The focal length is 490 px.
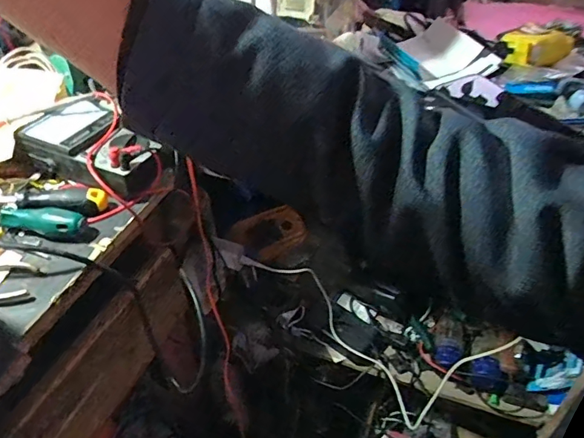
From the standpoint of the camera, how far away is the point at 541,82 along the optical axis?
0.601 m

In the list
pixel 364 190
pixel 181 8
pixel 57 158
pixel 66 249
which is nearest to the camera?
pixel 181 8

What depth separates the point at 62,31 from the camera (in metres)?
0.251

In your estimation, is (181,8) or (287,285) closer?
(181,8)

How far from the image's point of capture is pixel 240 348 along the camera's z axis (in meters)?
0.873

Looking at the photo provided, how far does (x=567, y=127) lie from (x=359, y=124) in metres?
0.393

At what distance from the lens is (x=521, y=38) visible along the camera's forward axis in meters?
0.638

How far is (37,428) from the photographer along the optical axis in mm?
454

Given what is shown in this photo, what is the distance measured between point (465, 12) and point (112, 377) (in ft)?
8.141

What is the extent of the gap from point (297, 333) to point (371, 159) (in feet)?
2.014

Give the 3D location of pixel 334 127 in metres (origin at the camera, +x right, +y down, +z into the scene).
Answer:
(0.024, -0.051, 0.275)

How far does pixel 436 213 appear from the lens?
0.263 m

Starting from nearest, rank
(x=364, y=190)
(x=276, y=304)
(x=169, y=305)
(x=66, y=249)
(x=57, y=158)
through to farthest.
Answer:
(x=364, y=190), (x=66, y=249), (x=57, y=158), (x=169, y=305), (x=276, y=304)

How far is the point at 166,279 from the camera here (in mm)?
596

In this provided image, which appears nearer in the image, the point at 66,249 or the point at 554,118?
the point at 66,249

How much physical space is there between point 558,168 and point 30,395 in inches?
18.31

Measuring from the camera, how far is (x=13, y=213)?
49.6 centimetres

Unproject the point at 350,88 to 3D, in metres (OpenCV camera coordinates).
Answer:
(0.032, -0.073, 0.277)

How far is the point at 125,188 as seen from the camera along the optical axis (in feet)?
1.757

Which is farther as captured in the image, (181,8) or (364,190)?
(364,190)

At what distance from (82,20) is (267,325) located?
670 mm

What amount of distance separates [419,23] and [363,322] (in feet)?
1.639

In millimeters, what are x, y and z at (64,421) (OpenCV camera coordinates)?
(-232, 207, 482)
